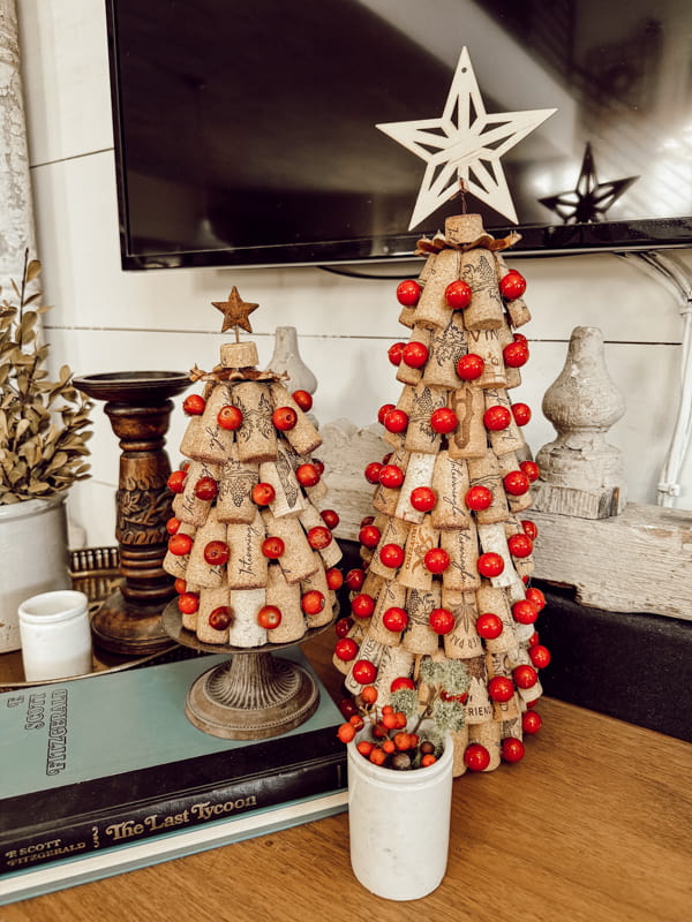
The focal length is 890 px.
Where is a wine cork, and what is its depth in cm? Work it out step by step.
Pixel: (246, 554)
Edges: (246, 588), (257, 509)
Apparent size = sqrt((257 - 246)^2 + (588 - 509)^2) = 80 px
True size ≈ 4.1 cm
Depth = focal length * true size / apparent size = 890 * 4.1 / 80 = 45.6 cm
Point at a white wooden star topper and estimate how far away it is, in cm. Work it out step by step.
Pixel: (464, 145)
Edges: (411, 228), (480, 92)
Apparent size = sqrt((480 - 411)^2 + (228 - 92)^2) = 153 px
True size ≈ 9.9 cm
Depth = focal length * true size / apparent size = 890 * 9.9 / 153 = 57.6 cm
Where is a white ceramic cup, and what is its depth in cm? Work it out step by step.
Pixel: (55, 635)
Edges: (52, 678), (59, 589)
Apparent size = sqrt((59 - 52)^2 + (678 - 589)^2) = 89 px
True size ≈ 5.6 cm
Depth = focal length * true size / apparent size = 890 * 5.6 / 89 = 56.0 cm
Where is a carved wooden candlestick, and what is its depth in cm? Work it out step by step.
Pixel: (138, 507)
Edges: (136, 655), (138, 371)
Apparent size = sqrt((138 - 136)^2 + (655 - 371)^2) = 284 px
True size ≈ 19.1 cm
Depth = focal length * true size / apparent size = 890 * 19.1 / 284 = 59.9 cm
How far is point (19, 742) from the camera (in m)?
0.476
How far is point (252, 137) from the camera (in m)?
0.686
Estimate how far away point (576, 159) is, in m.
0.542
